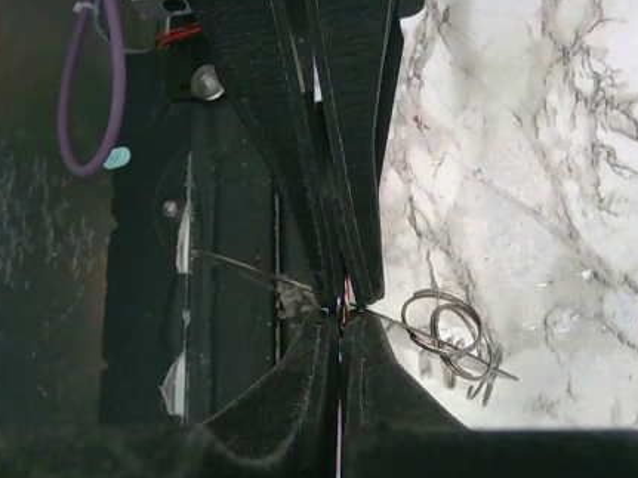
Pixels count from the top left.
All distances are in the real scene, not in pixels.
What distance is there between the spot at x=54, y=268 and the spot at x=144, y=74? No need to be exact. Don't use digits. One hundred sixty-four millimetres
i need the depth for the spot at x=54, y=268
No need to be exact. Don't use digits. Four hundred forty-eight millimetres
Which one is closer to the lens, the spot at x=336, y=310 or the spot at x=144, y=74, in this image? The spot at x=336, y=310
